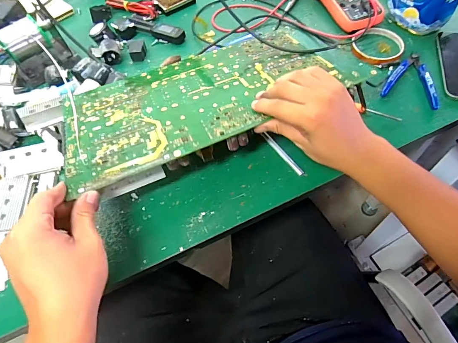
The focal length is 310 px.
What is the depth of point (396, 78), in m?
0.46
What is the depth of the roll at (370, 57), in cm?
51.4
